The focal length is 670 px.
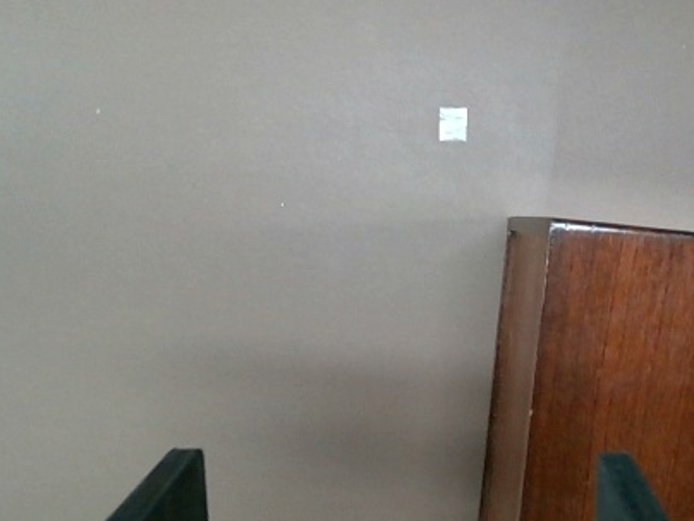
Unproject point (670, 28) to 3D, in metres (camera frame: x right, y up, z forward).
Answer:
(0.285, 0.205, 0.548)

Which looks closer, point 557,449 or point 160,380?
point 557,449

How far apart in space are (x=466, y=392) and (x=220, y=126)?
0.320m

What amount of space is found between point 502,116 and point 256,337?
0.292 m

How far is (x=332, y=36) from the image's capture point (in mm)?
582

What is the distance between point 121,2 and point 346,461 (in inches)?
17.76

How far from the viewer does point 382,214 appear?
23.11 inches

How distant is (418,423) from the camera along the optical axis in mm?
595

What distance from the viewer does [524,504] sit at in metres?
0.378

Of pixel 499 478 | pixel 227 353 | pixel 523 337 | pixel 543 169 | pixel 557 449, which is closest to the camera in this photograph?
pixel 557 449

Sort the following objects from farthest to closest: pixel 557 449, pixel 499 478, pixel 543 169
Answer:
pixel 543 169
pixel 499 478
pixel 557 449

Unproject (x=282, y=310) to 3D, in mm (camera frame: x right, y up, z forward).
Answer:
(-55, -43, 602)

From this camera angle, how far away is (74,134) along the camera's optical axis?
61.3 centimetres

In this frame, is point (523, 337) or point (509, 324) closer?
point (523, 337)

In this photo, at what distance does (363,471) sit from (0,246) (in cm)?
37.8

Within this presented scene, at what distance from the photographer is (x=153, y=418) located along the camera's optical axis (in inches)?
24.47

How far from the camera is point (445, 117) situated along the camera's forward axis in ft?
1.887

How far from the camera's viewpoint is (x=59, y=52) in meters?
0.610

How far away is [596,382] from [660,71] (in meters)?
0.327

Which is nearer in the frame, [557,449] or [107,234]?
[557,449]

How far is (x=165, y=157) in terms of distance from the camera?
0.605m

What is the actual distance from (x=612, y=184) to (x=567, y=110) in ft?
0.251

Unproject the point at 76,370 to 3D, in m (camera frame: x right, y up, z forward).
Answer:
(-0.237, -0.097, 0.627)
